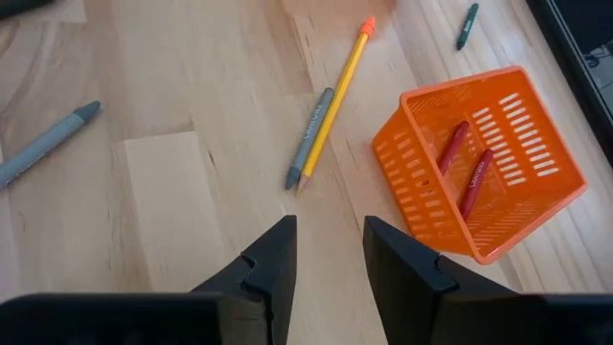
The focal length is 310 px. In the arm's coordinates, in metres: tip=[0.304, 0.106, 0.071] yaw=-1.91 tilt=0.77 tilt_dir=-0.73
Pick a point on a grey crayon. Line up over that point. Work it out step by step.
Grey crayon: at (322, 106)
Going straight down, the gripper lands at: (269, 251)
Error right in the picture ≈ 0.035 m
Error up in the picture ≈ 0.106 m
Picture right, in the arm's axes = (cos(yaw), sin(yaw)) = (cos(-1.91), sin(-1.91)) = (-0.333, -0.943)
Picture up, in the arm's axes = (-sin(yaw), cos(yaw)) = (0.943, -0.333)
Move = error right × picture right + error up × picture up = 0.035 × (-0.333, -0.943) + 0.106 × (0.943, -0.333) = (0.088, -0.068) m
Goal = tip + move = (0.304, 0.106) + (0.088, -0.068) = (0.392, 0.038) m
Length of the move = √(0.088² + (-0.068)²) = 0.111 m
Lined up already (within 0.02 m)? 0.111 ≥ 0.02, so no
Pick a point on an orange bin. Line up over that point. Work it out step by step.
Orange bin: at (534, 181)
Going straight down, the gripper lands at: (269, 251)
Error right in the picture ≈ 0.228 m
Error up in the picture ≈ 0.067 m
Picture right, in the arm's axes = (cos(yaw), sin(yaw)) = (cos(-1.91), sin(-1.91)) = (-0.333, -0.943)
Picture up, in the arm's axes = (-sin(yaw), cos(yaw)) = (0.943, -0.333)
Move = error right × picture right + error up × picture up = 0.228 × (-0.333, -0.943) + 0.067 × (0.943, -0.333) = (-0.013, -0.237) m
Goal = tip + move = (0.304, 0.106) + (-0.013, -0.237) = (0.291, -0.131) m
Length of the move = √((-0.013)² + (-0.237)²) = 0.237 m
Lined up already (within 0.02 m)? 0.237 ≥ 0.02, so no
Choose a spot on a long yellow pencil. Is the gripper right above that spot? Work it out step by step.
Long yellow pencil: at (367, 29)
Going straight down, the gripper lands at: (269, 251)
Error right in the picture ≈ 0.077 m
Error up in the picture ≈ 0.193 m
Picture right, in the arm's axes = (cos(yaw), sin(yaw)) = (cos(-1.91), sin(-1.91)) = (-0.333, -0.943)
Picture up, in the arm's axes = (-sin(yaw), cos(yaw)) = (0.943, -0.333)
Move = error right × picture right + error up × picture up = 0.077 × (-0.333, -0.943) + 0.193 × (0.943, -0.333) = (0.156, -0.137) m
Goal = tip + move = (0.304, 0.106) + (0.156, -0.137) = (0.460, -0.031) m
Length of the move = √(0.156² + (-0.137)²) = 0.208 m
Lined up (within 0.02 m)? 0.208 ≥ 0.02, so no
